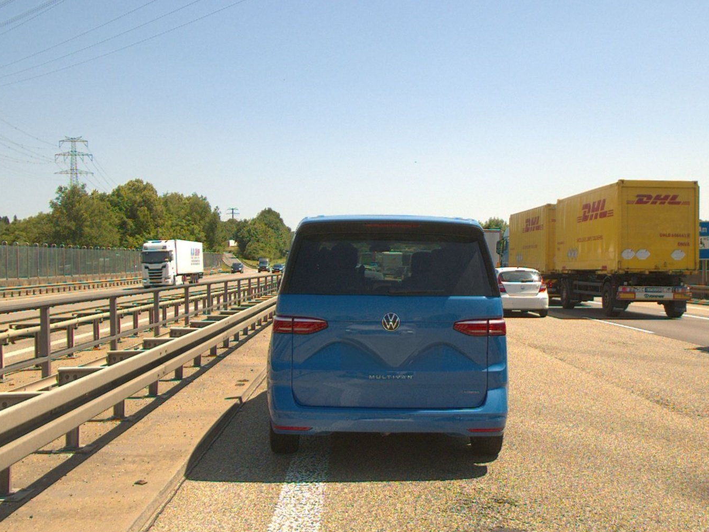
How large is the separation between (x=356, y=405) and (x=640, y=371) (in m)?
7.61

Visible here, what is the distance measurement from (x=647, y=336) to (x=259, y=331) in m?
8.53

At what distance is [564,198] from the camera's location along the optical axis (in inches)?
1274

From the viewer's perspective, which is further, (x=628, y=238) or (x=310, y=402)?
(x=628, y=238)

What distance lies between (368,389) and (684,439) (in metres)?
3.21

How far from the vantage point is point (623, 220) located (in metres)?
26.1

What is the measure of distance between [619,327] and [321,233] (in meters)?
16.6

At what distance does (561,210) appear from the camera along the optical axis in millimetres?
32770

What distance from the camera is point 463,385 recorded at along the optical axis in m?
6.22

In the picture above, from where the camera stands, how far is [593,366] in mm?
13245

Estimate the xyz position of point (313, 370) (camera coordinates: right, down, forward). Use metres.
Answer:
(-0.30, 0.72, 6.22)

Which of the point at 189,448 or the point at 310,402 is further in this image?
the point at 189,448

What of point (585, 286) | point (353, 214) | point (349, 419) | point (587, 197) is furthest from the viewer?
point (585, 286)

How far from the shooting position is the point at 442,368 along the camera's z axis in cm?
620

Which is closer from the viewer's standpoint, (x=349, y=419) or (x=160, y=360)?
(x=349, y=419)

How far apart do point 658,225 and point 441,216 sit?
21.1m

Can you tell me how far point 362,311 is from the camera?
20.3ft

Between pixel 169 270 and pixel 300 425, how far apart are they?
229 ft

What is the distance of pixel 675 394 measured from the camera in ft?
33.9

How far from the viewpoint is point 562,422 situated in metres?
8.40

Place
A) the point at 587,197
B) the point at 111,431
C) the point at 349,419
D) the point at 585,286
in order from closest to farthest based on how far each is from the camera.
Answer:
the point at 349,419 < the point at 111,431 < the point at 587,197 < the point at 585,286

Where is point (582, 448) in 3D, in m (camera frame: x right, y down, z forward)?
(1.90, 1.45, 7.11)

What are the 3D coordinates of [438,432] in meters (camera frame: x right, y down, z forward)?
(0.60, 1.13, 6.10)
